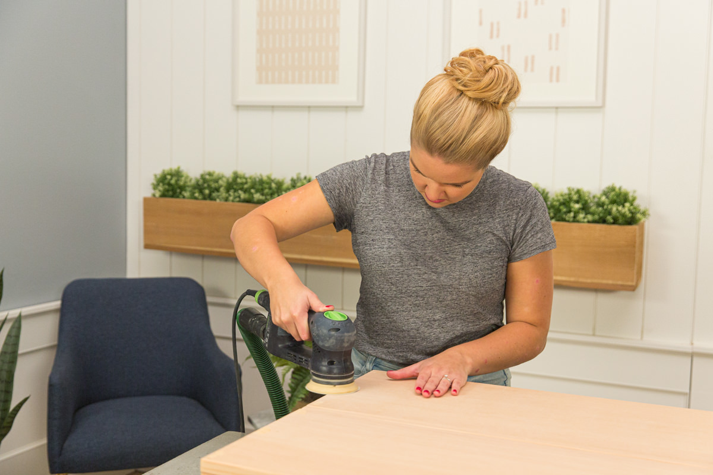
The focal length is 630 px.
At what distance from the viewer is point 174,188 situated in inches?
103

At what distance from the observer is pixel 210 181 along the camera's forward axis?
2545mm

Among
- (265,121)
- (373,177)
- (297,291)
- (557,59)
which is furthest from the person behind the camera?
(265,121)

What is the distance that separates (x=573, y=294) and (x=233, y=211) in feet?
4.28

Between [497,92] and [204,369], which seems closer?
[497,92]

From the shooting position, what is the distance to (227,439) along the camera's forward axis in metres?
1.32

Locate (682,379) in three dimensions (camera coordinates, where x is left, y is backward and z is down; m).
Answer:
(-1.10, -2.11, 0.48)

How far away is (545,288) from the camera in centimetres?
130

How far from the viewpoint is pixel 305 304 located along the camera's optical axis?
1062 mm

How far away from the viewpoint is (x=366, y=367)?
135cm

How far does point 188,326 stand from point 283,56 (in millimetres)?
1138

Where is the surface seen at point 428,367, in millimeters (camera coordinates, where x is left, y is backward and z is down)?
(-131, -1149, 238)

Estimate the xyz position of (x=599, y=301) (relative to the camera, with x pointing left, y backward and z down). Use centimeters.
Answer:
(-85, -219, 22)

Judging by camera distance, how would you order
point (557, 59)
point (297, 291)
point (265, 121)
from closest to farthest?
point (297, 291) < point (557, 59) < point (265, 121)

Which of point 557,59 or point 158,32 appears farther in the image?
point 158,32

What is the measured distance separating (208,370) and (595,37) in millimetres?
1770

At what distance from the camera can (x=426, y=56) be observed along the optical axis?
2326mm

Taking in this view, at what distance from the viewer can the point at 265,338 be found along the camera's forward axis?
118 centimetres

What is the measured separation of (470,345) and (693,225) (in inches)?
48.4

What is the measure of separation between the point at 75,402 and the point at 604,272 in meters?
1.82

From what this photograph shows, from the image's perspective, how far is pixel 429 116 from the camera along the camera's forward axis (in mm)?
1111

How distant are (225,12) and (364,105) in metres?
0.73

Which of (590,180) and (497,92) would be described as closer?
(497,92)
